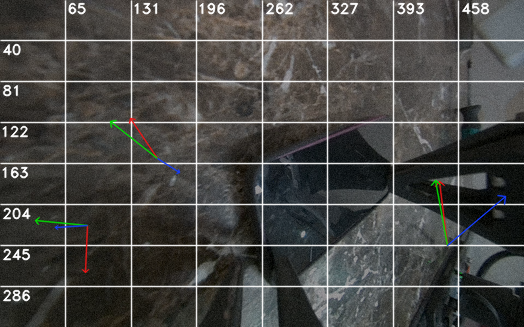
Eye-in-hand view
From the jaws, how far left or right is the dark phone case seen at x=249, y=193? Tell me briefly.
Around 0.4cm to the left.
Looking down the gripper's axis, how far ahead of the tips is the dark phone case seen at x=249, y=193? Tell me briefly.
The dark phone case seen at x=249, y=193: 1.4cm.
